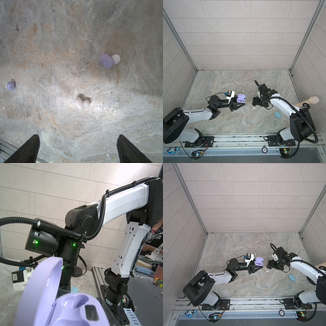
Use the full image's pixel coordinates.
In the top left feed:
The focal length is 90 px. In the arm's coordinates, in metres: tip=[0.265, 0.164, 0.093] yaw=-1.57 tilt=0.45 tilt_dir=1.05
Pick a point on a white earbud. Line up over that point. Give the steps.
White earbud: pixel (81, 103)
Going straight down, the gripper lands at: (92, 106)
Offset right in the picture: about -0.017 m
Offset up in the picture: about 0.007 m
Picture right, in the arm's axes = (cos(yaw), sin(yaw)) = (cos(-1.57), sin(-1.57)) = (0.001, -1.000)
Picture up, in the arm's axes = (-sin(yaw), cos(yaw)) = (1.000, 0.001)
Move = offset right * picture right + offset up * picture up = -0.017 * (0.001, -1.000) + 0.007 * (1.000, 0.001) = (0.007, 0.017) m
Target = tip + move = (0.265, 0.164) + (0.007, 0.017) = (0.272, 0.181) m
Length of the move = sqrt(0.007^2 + 0.017^2) = 0.018 m
Lined up before the move (within 0.02 m)? 0.018 < 0.02, so yes
